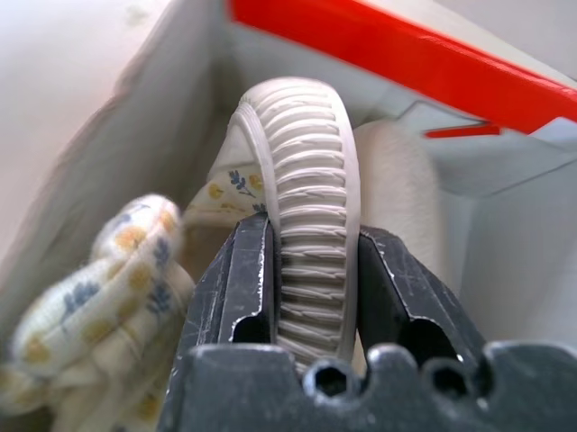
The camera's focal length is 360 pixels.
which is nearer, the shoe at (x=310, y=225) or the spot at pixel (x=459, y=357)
The spot at pixel (x=459, y=357), it seems.
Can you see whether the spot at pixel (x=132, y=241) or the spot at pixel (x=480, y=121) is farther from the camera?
That's the spot at pixel (x=480, y=121).
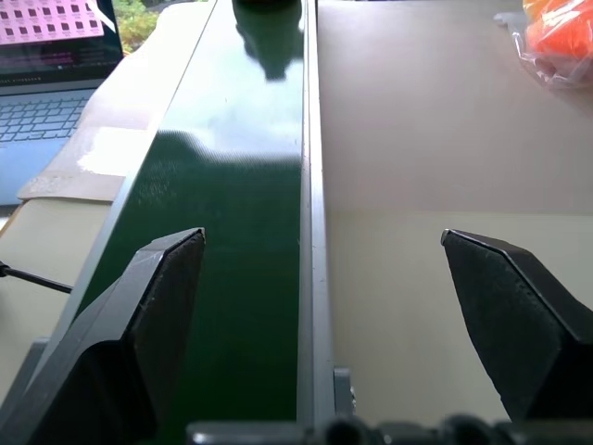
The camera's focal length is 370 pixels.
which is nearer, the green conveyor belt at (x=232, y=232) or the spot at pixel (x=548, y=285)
The spot at pixel (x=548, y=285), it seems.
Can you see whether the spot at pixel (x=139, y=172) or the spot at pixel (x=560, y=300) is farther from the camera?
That's the spot at pixel (x=139, y=172).
